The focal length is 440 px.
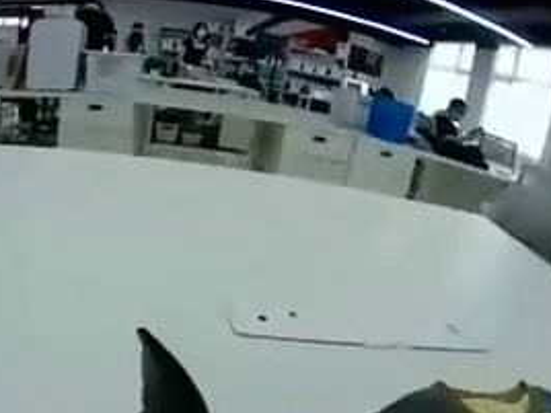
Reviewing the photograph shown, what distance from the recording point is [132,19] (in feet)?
19.426

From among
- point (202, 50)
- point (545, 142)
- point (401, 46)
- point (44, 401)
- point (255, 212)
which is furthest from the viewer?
point (401, 46)

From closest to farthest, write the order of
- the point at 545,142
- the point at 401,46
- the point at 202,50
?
the point at 545,142 → the point at 202,50 → the point at 401,46

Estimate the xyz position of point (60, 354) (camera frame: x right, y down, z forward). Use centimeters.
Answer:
(-17.1, 11.6, 30.3)

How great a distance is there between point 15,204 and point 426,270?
2.016 feet

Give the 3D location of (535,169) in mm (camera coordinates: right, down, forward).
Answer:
(1796, -323, 2604)

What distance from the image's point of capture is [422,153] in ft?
7.986

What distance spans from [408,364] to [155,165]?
25.79 inches

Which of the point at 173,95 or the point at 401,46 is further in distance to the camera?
the point at 401,46

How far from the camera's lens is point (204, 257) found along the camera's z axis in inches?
19.77

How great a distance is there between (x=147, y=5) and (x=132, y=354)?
6677mm

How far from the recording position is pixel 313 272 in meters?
0.523

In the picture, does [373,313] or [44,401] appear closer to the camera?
[44,401]

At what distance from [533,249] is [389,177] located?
3.330 ft

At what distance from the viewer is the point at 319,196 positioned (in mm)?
872

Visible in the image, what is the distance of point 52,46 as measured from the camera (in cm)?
190.0

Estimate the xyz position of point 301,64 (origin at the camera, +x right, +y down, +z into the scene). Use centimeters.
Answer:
(40.4, -198.4, 586.2)

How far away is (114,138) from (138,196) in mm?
1564

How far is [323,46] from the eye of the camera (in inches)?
248.97

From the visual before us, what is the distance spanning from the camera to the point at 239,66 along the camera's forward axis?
583.4 centimetres

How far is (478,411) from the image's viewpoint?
318mm

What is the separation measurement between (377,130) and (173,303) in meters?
2.328
